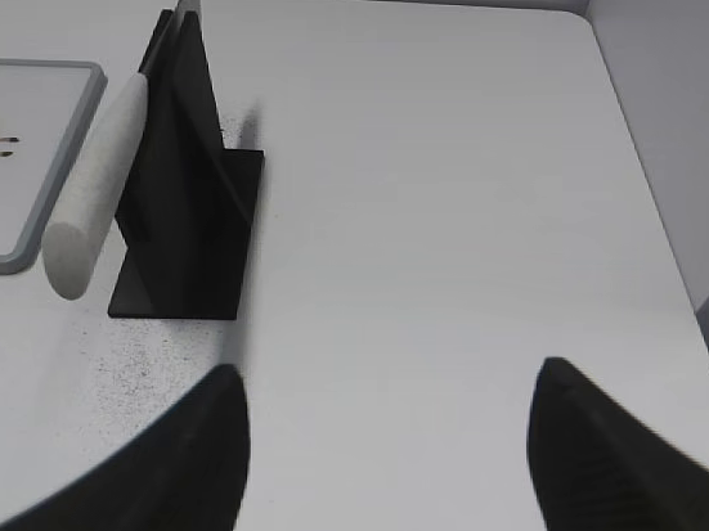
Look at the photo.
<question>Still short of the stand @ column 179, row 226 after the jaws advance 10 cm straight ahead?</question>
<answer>yes</answer>
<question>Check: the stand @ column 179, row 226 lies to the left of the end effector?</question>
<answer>yes</answer>
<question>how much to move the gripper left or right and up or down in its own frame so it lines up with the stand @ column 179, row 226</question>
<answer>left 12.2 cm / down 5.3 cm</answer>
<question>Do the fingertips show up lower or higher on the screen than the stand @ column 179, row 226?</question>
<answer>lower</answer>
